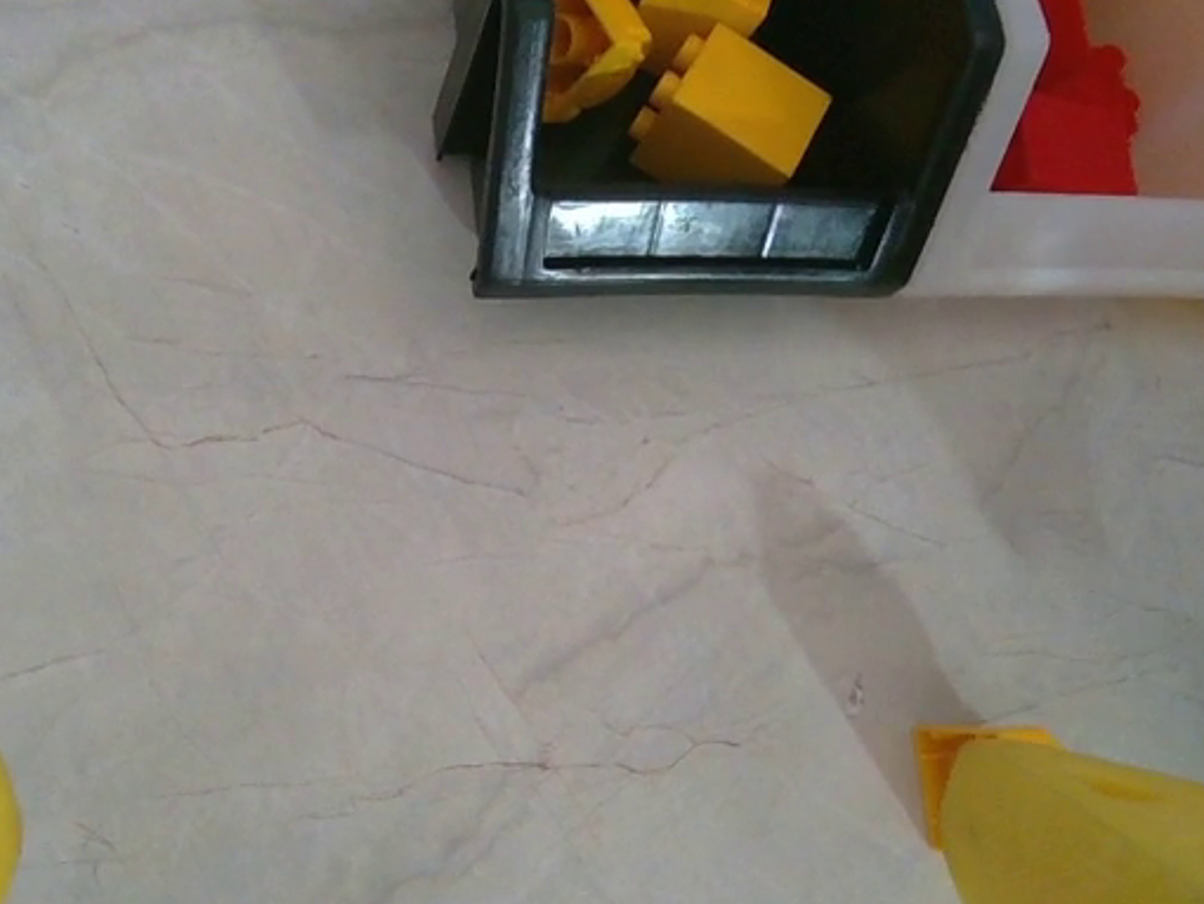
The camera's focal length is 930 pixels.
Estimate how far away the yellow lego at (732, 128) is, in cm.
24.8
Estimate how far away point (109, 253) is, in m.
0.23
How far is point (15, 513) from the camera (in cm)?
21.2
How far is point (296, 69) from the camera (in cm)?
25.8
